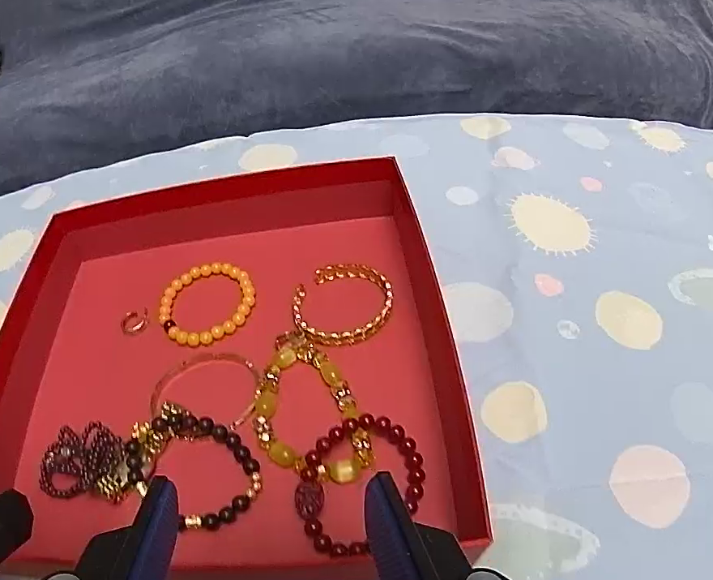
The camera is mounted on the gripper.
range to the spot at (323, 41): 79 centimeters
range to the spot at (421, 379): 26 centimeters
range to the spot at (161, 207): 32 centimeters
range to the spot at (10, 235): 39 centimeters
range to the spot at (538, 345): 27 centimeters
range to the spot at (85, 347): 28 centimeters
